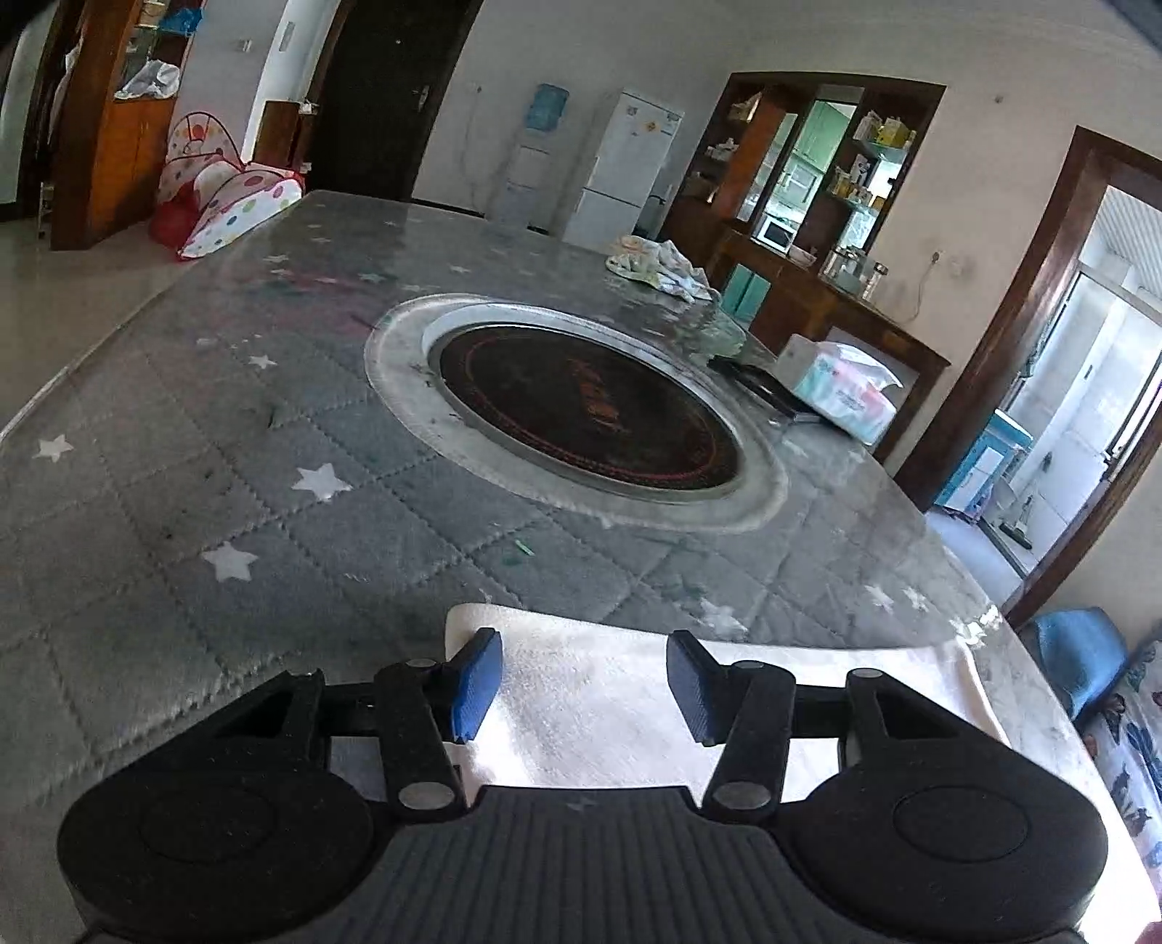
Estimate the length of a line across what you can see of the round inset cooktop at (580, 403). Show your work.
Physical size ≈ 22.6 cm
Edge pixels: (441, 348), (738, 466)
Size in the image = √((738 - 441)² + (466 - 348)²) = 320 px
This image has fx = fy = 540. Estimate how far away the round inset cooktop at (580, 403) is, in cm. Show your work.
Depth = focal length × physical size / size in the image = 540 × 22.6 / 320 = 38.1 cm
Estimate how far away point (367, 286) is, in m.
0.400
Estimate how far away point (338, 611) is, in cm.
16.6
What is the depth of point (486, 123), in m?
3.258
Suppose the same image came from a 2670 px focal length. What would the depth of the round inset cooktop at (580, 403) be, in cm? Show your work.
Depth = focal length × physical size / size in the image = 2670 × 22.6 / 320 = 188.6 cm
